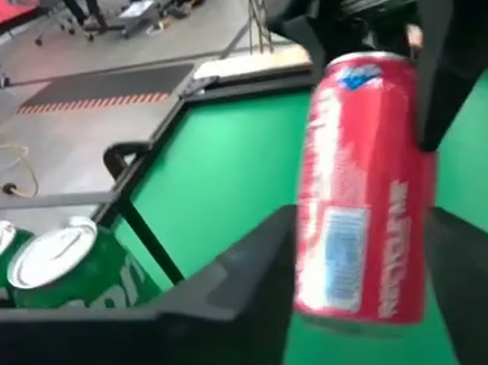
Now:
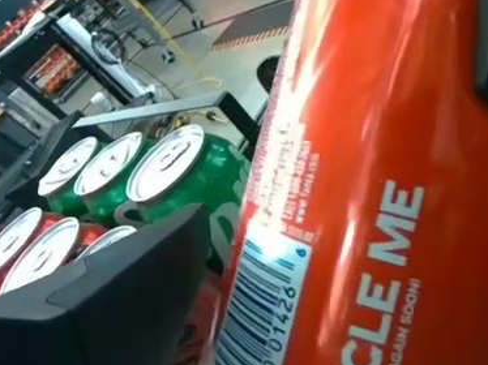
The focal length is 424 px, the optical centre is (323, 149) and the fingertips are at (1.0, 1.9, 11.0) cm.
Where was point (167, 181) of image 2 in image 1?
[60, 269]
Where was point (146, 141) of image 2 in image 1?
[18, 230]
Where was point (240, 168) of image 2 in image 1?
[126, 255]
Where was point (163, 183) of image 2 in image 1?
[55, 270]
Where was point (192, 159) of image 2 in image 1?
[87, 248]
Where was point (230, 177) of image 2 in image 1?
[117, 265]
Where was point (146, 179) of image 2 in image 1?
[30, 267]
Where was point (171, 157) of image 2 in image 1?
[61, 246]
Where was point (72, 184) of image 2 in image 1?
out of view
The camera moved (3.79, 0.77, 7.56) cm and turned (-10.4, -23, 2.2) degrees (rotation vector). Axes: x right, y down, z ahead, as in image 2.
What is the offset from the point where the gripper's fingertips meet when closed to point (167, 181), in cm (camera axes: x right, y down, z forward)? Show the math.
In image 1: (60, 269)
Lens distortion: small
With the camera's turn undone = (60, 269) rotated by (10.4, 23, -2.2) degrees = (264, 183)
Parallax in x = 264 - 167 = 97 px
Pixels from centre = 264 - 323 = -59 px
Depth = (focal length · move right - pixels from centre · move ahead) / parallax = (424 · 3.79 - (-59) · 7.56) / 97 = (1606.96 - (-446.04)) / 97 = 2053 / 97 = 21.2 cm
Right of the camera = (x - centre x) · depth / focal length = (167 - 323) · 21.2 / 424 = -7.8 cm
Down from the camera = (y - centre y) · depth / focal length = (181 - 149) · 21.2 / 424 = 1.6 cm
Offset = (right, down, depth) - fingertips = (-7.8, 1.6, 21.2) - (1.0, 1.9, 11.0) = (-8.8, -0.3, 10.2) cm
Is that point where the fingertips would close? no
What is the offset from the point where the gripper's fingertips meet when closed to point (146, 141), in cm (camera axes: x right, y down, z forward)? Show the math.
In image 1: (18, 230)
Lens distortion: small
With the camera's turn undone = (18, 230) rotated by (10.4, 23, -2.2) degrees = (232, 151)
Parallax in x = 232 - 146 = 86 px
Pixels from centre = 232 - 323 = -91 px
Depth = (focal length · move right - pixels from centre · move ahead) / parallax = (424 · 3.79 - (-91) · 7.56) / 86 = (1606.96 - (-687.96)) / 86 = 2294.92 / 86 = 26.7 cm
Right of the camera = (x - centre x) · depth / focal length = (146 - 323) · 26.7 / 424 = -11.1 cm
Down from the camera = (y - centre y) · depth / focal length = (141 - 149) · 26.7 / 424 = -0.5 cm
Offset = (right, down, depth) - fingertips = (-11.1, -0.5, 26.7) - (1.0, 1.9, 11.0) = (-12.1, -2.4, 15.7) cm
Is that point where the fingertips would close? no
